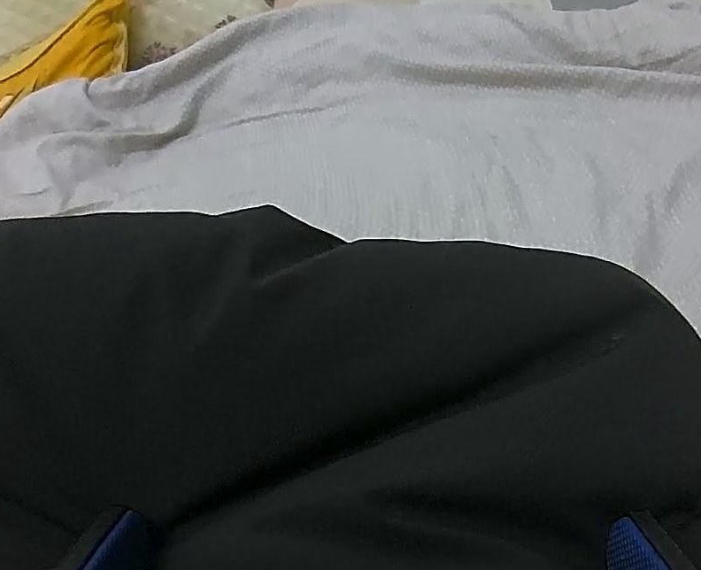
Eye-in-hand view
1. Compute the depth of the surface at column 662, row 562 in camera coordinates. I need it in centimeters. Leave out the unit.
7.8
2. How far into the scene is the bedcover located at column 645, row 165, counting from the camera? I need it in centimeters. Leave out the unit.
32.5
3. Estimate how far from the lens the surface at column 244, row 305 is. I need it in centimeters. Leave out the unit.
12.1
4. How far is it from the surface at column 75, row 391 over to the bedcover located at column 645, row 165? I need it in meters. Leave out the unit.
0.354
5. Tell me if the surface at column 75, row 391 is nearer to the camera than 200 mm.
Yes.
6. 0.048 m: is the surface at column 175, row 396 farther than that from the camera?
Yes.
